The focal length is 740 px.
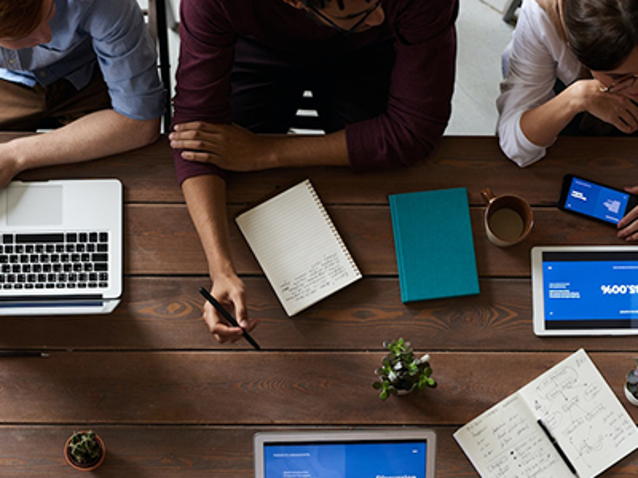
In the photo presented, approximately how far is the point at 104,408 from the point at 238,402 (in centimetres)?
29

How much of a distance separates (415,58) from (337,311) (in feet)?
1.85

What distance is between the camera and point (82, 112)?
186cm

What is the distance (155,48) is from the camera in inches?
65.2

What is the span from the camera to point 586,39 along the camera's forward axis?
4.45 ft

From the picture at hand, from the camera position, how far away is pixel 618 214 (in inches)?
64.7

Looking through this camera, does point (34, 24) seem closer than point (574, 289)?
Yes

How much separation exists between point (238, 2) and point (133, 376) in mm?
820

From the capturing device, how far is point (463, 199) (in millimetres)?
1654

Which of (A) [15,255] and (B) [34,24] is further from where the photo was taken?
(A) [15,255]

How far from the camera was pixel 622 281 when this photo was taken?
5.35 feet

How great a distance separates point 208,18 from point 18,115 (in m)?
0.63

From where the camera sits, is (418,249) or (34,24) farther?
(418,249)

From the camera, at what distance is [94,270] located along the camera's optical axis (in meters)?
1.62

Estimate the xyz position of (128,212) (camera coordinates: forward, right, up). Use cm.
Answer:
(166, -42, 6)

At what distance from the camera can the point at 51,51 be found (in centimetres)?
165

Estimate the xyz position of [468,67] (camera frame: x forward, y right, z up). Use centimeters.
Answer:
(254, 52, 59)

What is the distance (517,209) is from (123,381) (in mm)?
946

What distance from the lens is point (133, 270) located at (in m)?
1.64

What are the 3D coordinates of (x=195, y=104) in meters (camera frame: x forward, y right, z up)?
(1.58, -0.26, 0.29)

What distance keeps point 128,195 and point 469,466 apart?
0.95 metres
